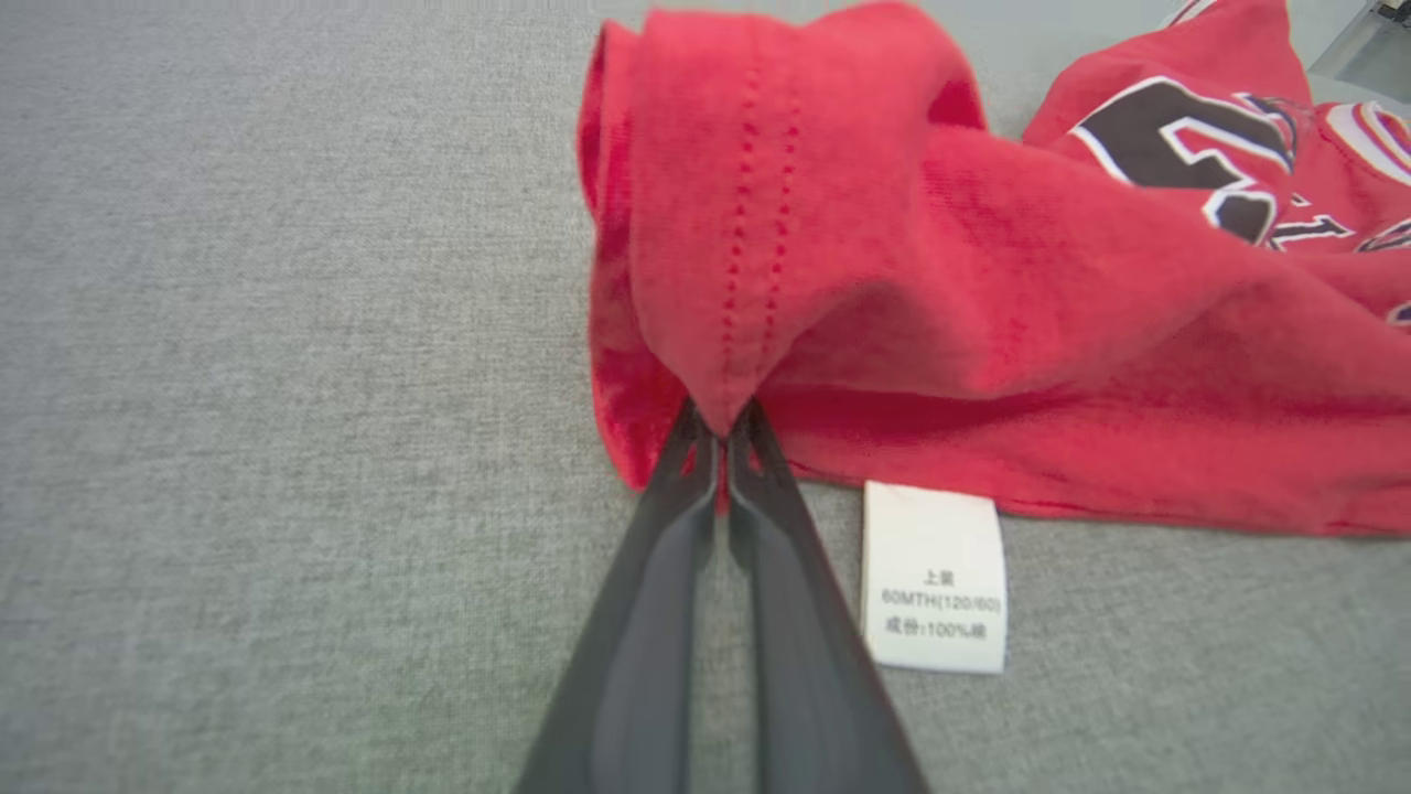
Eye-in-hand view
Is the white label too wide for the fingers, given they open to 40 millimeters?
no
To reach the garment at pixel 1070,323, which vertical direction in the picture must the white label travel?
up
